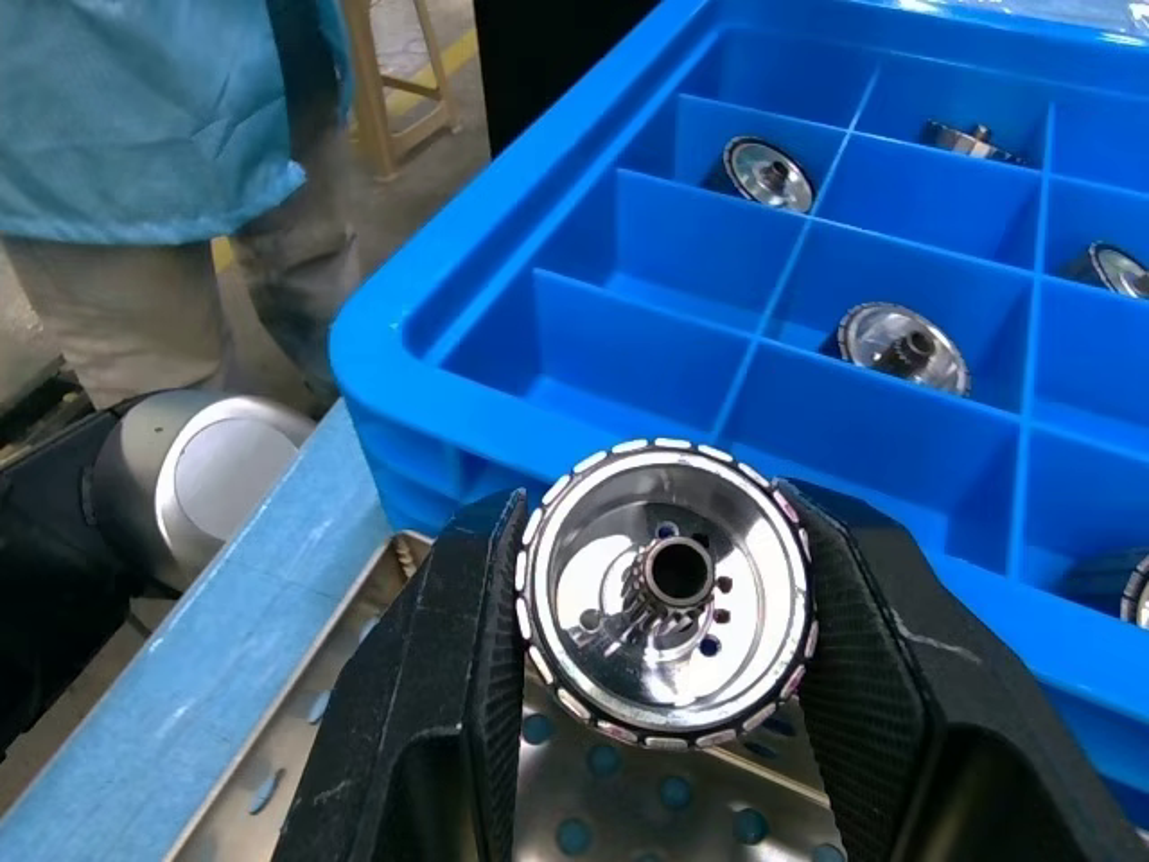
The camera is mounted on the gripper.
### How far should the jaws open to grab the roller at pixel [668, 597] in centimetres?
3.3cm

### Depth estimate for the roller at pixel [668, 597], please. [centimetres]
7.9cm

